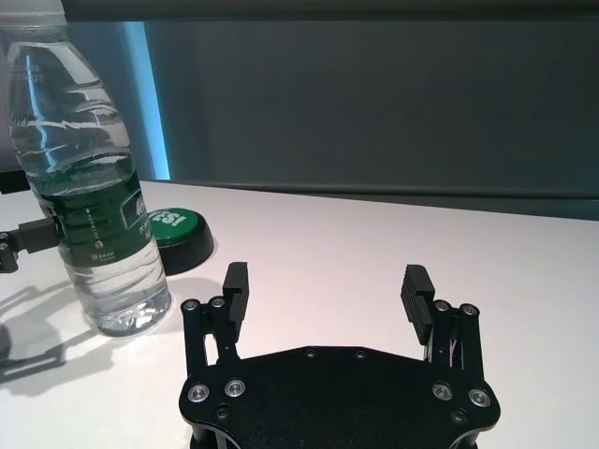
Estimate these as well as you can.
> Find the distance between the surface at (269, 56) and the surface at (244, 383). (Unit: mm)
I get 861 mm.
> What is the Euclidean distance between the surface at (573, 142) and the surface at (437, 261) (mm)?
Looks like 666 mm.
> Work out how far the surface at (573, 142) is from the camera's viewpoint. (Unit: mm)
Its depth is about 797 mm.
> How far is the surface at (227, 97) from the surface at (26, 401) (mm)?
Straight line: 805 mm.
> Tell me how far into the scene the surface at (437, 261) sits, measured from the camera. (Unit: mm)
The camera is 366 mm from the surface at (437, 261).
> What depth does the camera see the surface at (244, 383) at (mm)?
That's 104 mm.
